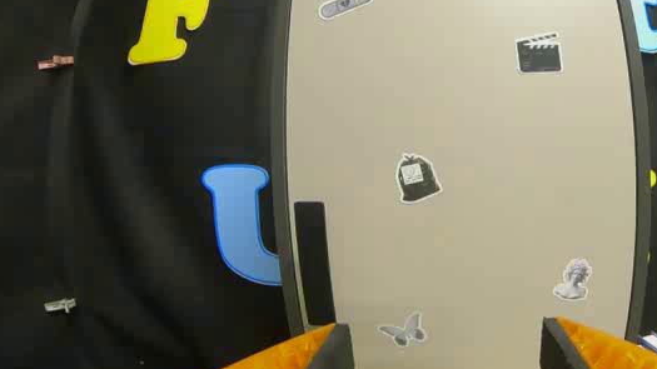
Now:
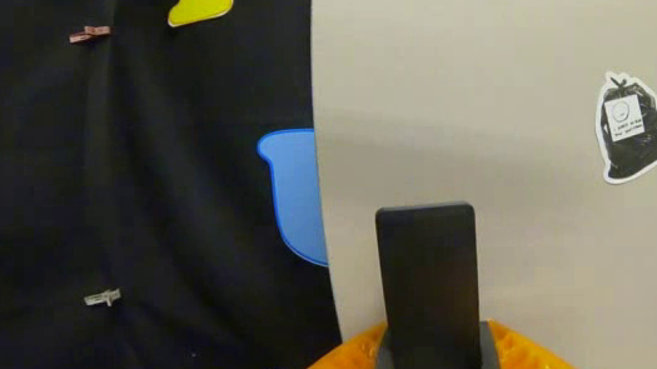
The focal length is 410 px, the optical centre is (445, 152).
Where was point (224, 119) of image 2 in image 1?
[173, 151]
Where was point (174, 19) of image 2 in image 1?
[133, 58]
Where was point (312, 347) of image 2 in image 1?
[248, 350]
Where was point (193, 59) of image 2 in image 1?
[148, 95]
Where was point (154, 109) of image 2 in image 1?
[113, 138]
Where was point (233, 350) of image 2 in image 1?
[177, 359]
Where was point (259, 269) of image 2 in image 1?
[199, 282]
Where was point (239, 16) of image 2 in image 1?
[190, 60]
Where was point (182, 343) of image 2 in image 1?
[131, 347]
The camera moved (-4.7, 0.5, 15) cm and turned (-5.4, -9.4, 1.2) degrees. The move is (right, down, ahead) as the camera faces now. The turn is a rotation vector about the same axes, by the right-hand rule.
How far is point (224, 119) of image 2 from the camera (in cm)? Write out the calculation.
Match in image 1: (173, 151)
Lens distortion: too large to triangulate
Estimated depth ≈ 70.3 cm
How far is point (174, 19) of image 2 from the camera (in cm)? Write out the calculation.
Match in image 1: (133, 58)
Lens distortion: too large to triangulate
Estimated depth ≈ 68.6 cm
